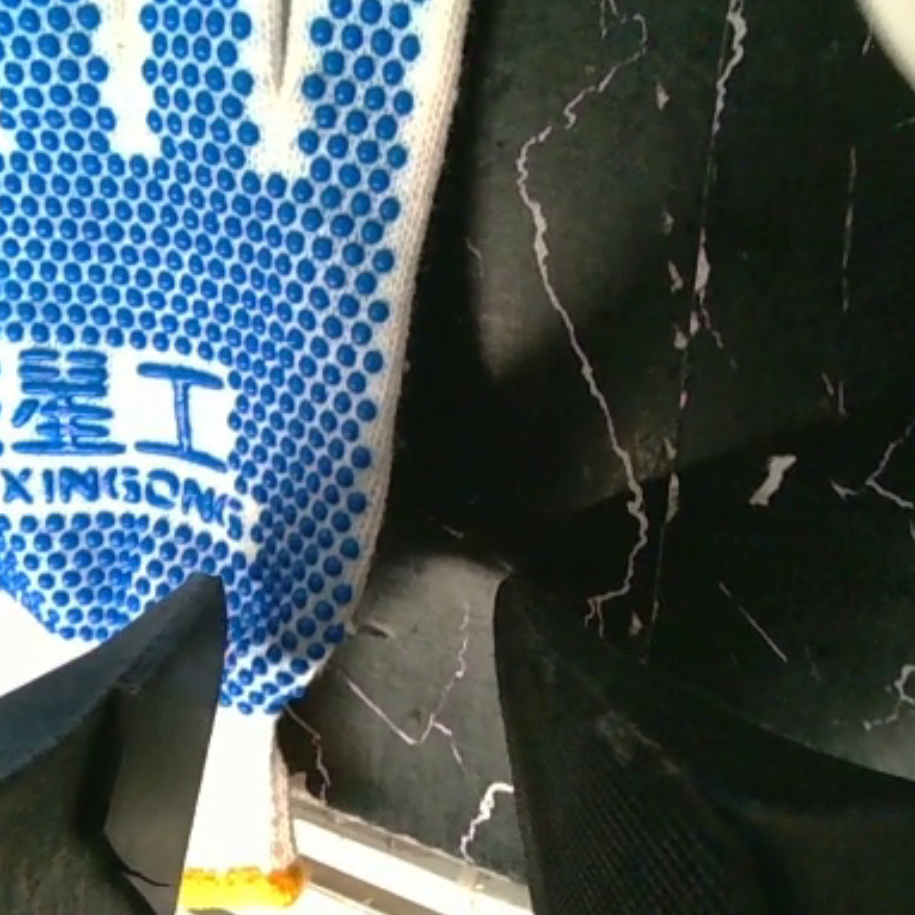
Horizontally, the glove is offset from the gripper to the left.
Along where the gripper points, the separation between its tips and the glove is 1.7 inches.
